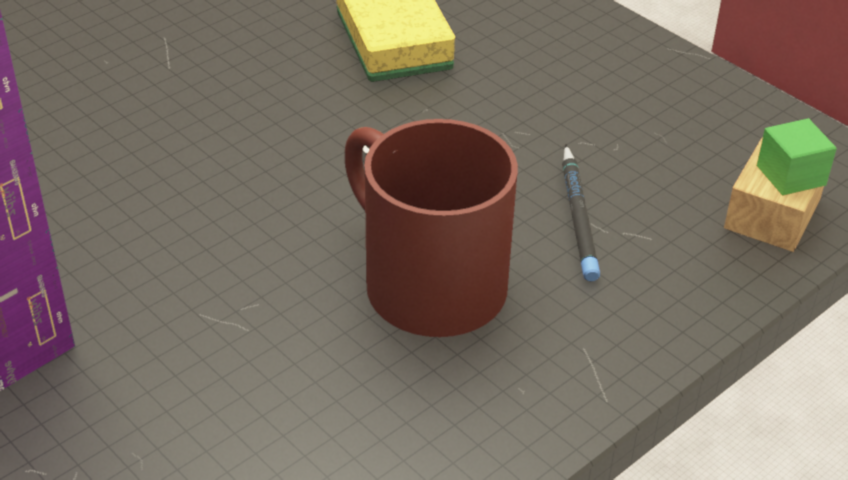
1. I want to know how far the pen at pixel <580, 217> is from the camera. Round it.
Somewhere near 0.76 m.
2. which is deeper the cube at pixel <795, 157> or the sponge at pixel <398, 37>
That would be the sponge.
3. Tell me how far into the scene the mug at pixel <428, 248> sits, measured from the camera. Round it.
I'd estimate 0.66 m.
